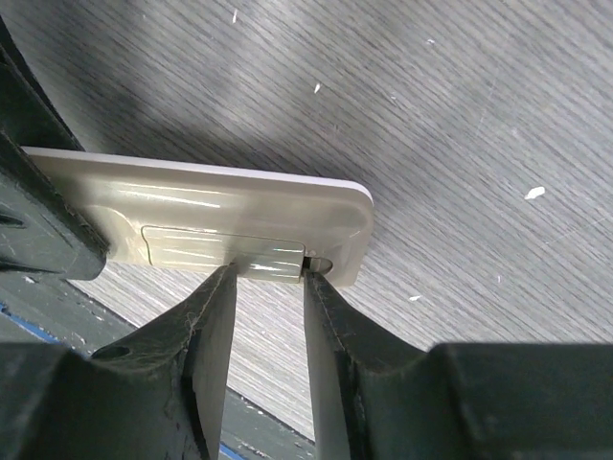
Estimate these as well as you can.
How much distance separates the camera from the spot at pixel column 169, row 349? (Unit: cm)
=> About 7.4 cm.
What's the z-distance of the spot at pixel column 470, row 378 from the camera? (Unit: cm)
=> About 3.4 cm.
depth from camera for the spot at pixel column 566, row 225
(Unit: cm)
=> About 14.7 cm.
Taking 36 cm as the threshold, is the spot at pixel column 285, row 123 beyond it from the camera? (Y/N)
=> N.
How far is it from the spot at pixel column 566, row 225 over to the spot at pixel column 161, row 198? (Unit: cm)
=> About 13.6 cm.
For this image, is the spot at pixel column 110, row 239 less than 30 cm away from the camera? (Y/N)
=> Y.
